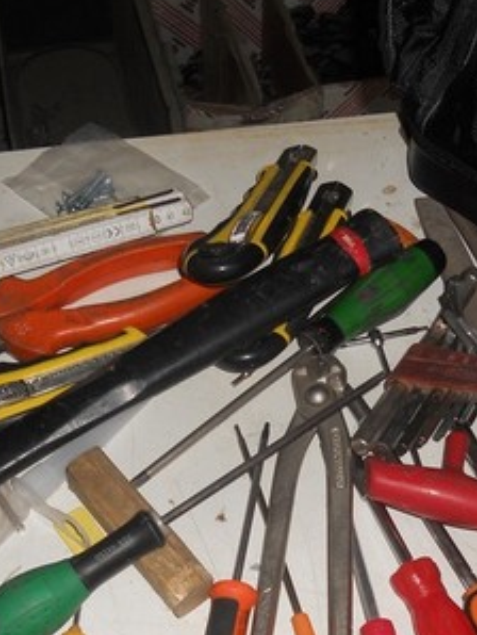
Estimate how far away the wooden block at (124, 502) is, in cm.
46.5
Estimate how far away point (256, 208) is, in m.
0.547
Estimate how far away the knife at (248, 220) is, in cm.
56.0
